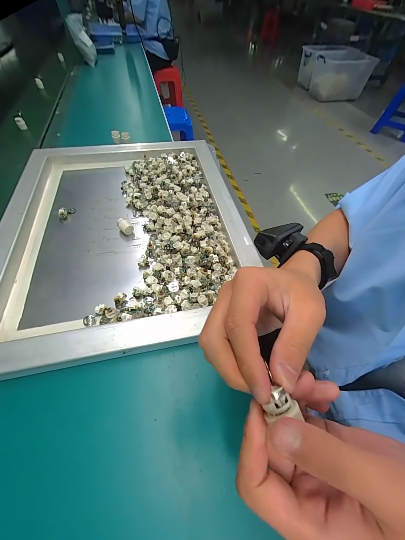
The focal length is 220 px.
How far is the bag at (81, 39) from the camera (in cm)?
104.0
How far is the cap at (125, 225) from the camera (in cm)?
40.8
